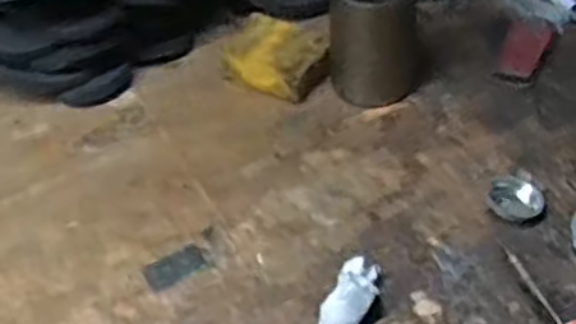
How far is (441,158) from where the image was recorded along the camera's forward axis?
690 millimetres

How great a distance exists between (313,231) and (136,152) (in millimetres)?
180

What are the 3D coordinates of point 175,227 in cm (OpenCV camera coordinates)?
(-8.6, 5.0, 65.7)

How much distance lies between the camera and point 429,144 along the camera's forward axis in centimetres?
70.4

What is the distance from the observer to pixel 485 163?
0.682 meters

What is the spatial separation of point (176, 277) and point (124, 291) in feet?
0.123

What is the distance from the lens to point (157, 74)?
0.792m

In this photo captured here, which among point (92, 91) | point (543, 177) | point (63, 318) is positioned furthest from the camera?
point (92, 91)

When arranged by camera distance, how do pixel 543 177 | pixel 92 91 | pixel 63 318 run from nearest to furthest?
1. pixel 63 318
2. pixel 543 177
3. pixel 92 91

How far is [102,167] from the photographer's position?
708 mm

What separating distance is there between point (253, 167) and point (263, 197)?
0.124 feet

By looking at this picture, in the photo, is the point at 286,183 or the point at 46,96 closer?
the point at 286,183

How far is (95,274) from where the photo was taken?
0.625 metres

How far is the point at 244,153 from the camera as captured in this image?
2.336 ft

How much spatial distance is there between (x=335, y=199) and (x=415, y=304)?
11.6 centimetres

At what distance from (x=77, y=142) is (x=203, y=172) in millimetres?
120

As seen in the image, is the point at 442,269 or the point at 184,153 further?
the point at 184,153

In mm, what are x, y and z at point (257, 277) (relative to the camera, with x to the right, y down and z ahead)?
(-21, 83, 609)

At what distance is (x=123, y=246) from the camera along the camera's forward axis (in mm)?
646

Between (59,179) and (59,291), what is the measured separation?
4.64 inches

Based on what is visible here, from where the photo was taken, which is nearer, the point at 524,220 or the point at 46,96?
the point at 524,220

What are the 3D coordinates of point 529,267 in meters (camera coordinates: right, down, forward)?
(0.175, 0.076, 0.595)

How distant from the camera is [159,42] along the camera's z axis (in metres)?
0.803
